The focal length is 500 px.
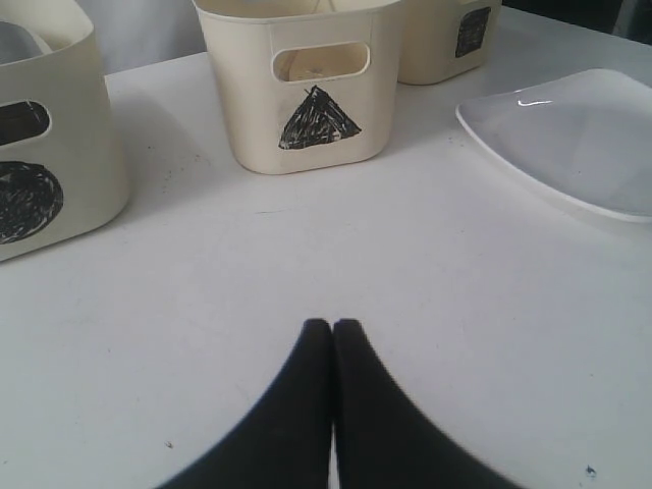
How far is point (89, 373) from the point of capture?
0.969 ft

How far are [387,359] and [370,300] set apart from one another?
0.163 feet

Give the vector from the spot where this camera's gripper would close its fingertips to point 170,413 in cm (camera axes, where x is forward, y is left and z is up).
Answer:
(15.2, 8.4, -7.1)

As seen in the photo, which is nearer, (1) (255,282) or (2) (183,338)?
(2) (183,338)

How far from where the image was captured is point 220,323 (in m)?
0.323

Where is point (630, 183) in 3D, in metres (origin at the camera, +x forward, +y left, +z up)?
(0.442, -0.267, 0.033)

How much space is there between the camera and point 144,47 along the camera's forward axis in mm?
733

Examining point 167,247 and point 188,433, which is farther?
point 167,247

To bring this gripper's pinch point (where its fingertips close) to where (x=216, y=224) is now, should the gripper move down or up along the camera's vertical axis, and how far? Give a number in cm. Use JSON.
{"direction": "up", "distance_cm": 2.9}

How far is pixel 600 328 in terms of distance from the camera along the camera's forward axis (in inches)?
12.25

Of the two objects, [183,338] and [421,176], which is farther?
[421,176]

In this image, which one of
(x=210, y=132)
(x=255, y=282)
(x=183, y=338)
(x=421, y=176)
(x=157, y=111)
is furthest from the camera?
(x=157, y=111)

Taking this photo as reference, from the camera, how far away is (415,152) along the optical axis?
19.78 inches

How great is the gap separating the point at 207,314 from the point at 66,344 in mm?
86

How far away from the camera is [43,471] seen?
24.8 centimetres

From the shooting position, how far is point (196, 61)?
73.3 centimetres

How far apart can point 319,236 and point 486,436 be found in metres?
0.189

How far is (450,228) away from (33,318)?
0.998 feet

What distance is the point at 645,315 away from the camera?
0.319 metres

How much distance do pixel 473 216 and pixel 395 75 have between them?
0.479ft

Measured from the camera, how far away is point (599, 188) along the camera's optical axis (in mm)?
437

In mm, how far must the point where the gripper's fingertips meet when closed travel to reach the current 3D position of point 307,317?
208

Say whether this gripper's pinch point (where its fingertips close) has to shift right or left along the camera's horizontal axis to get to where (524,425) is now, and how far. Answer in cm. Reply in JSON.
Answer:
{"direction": "right", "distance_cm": 10.1}

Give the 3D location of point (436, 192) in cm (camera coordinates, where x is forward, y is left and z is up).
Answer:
(44.2, -9.9, 2.6)

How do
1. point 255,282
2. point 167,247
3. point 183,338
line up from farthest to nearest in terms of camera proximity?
1. point 167,247
2. point 255,282
3. point 183,338

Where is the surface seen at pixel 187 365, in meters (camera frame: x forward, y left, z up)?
(0.297, 0.080, -0.085)

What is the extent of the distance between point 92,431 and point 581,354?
275 millimetres
